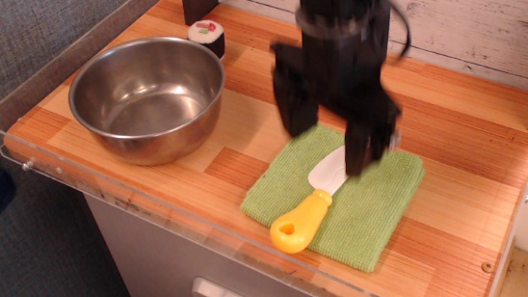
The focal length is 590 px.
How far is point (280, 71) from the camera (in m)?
0.38
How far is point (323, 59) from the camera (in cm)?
33.1
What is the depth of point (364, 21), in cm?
31.5
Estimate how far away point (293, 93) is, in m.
0.38
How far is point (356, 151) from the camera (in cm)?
35.2
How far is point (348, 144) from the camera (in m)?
0.35
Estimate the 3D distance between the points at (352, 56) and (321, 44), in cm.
2.0
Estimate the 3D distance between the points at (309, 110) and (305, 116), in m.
0.005
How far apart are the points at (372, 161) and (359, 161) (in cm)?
2.9
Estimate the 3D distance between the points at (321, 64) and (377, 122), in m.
0.05
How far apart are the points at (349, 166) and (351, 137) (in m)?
0.03
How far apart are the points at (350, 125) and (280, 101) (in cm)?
6.1
